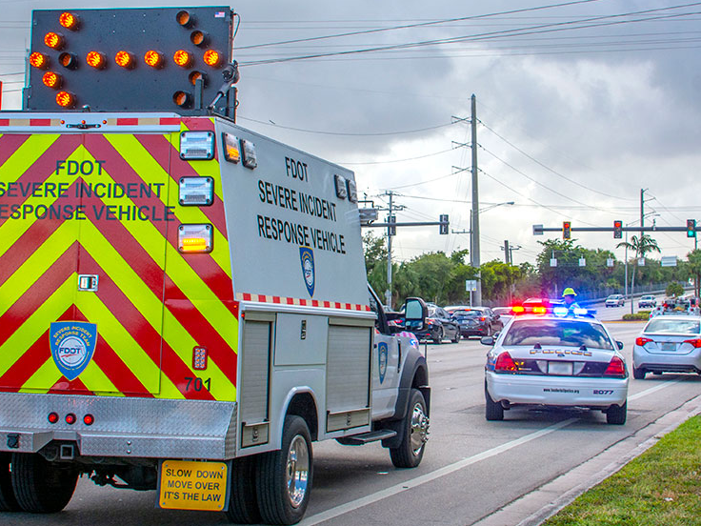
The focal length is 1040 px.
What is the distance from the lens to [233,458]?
22.2ft

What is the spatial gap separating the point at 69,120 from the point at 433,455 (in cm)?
604

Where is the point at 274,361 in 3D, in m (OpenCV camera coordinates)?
(-0.52, 0.68, 7.22)

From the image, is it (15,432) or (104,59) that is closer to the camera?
(15,432)

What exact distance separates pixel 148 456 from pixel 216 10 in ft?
11.6

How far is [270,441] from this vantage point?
7.14 metres

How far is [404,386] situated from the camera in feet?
33.7

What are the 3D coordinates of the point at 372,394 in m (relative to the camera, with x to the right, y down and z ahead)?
(0.20, 1.18, 9.39)

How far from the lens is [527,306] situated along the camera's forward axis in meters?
22.3

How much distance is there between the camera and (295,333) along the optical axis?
761 cm

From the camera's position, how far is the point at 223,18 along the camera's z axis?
8.13m

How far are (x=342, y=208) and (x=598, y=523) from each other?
3.49 m

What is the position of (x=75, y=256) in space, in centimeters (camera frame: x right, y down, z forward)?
(-184, -4, 702)

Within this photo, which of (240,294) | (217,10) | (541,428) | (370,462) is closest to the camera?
(240,294)

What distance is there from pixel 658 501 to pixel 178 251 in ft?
14.0

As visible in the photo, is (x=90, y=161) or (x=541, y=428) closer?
(x=90, y=161)

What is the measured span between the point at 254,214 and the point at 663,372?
57.5 ft

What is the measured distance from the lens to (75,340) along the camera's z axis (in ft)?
22.8

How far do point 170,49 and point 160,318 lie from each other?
247 centimetres

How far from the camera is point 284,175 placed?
26.3 feet

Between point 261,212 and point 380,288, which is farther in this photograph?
point 380,288

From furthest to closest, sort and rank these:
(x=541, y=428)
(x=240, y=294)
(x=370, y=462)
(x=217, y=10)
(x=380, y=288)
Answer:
(x=380, y=288) > (x=541, y=428) > (x=370, y=462) > (x=217, y=10) > (x=240, y=294)

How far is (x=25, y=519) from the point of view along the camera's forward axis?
791 centimetres
